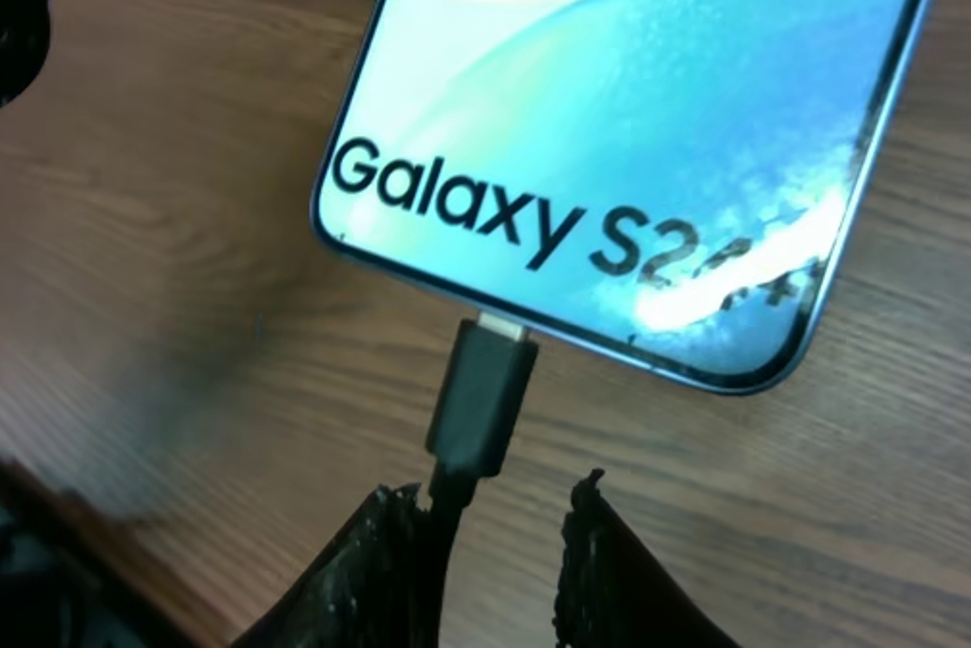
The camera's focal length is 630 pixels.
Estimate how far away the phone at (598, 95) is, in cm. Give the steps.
True size ≈ 7.3 cm
Endpoints: (374, 19), (861, 186)
Apparent size = √((861 − 374)² + (186 − 19)²) = 515 px
Distance = focal length × true size / apparent size = 630 × 7.3 / 515 = 8.9 cm
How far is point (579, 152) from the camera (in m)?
0.08
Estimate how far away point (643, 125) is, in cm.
8.0
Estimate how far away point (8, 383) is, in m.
0.45
